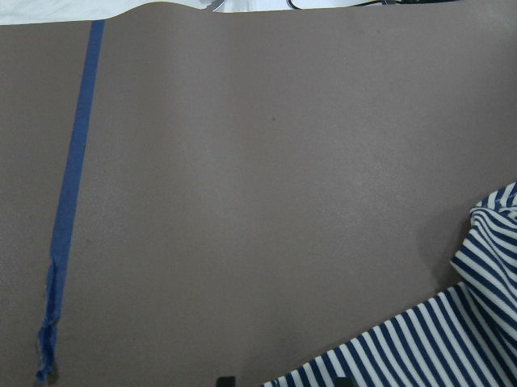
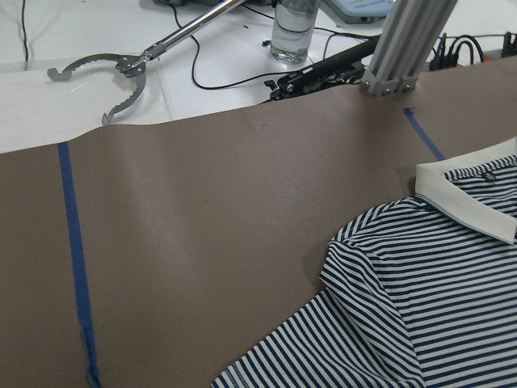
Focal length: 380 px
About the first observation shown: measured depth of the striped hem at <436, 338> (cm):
17
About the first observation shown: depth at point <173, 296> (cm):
18
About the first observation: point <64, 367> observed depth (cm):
16
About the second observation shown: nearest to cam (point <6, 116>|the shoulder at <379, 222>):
shoulder at <379, 222>
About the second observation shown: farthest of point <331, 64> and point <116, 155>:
point <331, 64>
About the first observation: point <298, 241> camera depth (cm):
20
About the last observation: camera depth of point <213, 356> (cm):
29
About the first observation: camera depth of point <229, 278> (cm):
19
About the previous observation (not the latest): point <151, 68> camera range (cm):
26
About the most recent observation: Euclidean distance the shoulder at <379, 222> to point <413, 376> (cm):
14
